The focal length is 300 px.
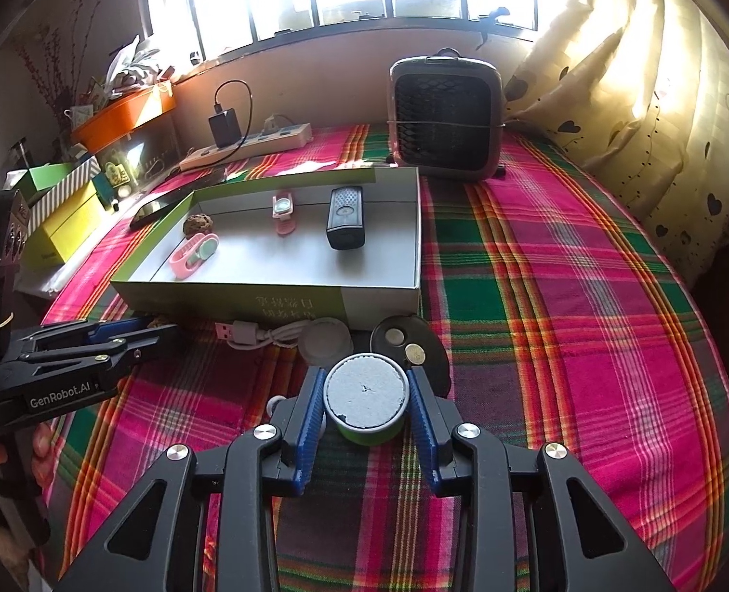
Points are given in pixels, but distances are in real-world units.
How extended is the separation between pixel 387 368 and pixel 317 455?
5.4 cm

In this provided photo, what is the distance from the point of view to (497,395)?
0.131 m

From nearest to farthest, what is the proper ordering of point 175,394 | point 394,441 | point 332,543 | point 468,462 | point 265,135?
point 468,462, point 332,543, point 394,441, point 175,394, point 265,135

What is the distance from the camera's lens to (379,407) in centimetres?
10.6

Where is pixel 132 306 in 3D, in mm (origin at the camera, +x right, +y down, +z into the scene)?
(-198, 8, 196)

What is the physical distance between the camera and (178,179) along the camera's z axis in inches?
17.39

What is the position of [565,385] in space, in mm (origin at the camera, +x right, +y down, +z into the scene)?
(108, 47, 127)

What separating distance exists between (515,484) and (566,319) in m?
0.131

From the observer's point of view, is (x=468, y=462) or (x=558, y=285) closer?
(x=468, y=462)

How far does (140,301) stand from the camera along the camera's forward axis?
18.6 centimetres

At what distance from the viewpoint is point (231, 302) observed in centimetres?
16.4

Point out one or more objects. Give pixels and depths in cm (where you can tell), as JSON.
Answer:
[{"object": "heater", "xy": [444, 122], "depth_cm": 23.9}, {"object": "power strip", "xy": [249, 144], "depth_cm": 42.1}, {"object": "white round lid", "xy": [326, 346], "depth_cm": 14.3}, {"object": "shallow green-and-white box", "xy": [384, 300], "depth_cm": 14.4}, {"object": "grey-white lid", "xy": [366, 395], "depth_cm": 10.9}, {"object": "white USB cable", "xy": [259, 336]}]

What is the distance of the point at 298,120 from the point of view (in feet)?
1.715

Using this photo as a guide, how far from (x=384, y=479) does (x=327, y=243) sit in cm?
17.1

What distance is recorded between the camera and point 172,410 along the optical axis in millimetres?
140

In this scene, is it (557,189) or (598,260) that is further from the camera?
(557,189)

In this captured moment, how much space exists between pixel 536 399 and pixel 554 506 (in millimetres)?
91

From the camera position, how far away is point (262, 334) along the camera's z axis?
0.160 m
